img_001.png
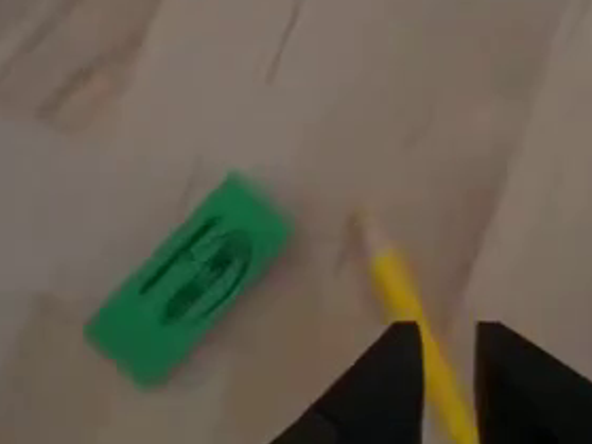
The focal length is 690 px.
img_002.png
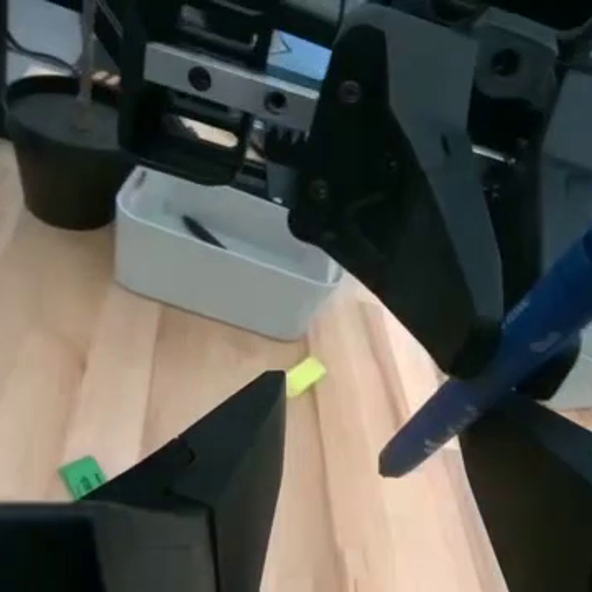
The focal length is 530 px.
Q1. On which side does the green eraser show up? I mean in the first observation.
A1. Left

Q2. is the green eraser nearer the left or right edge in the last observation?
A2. Left

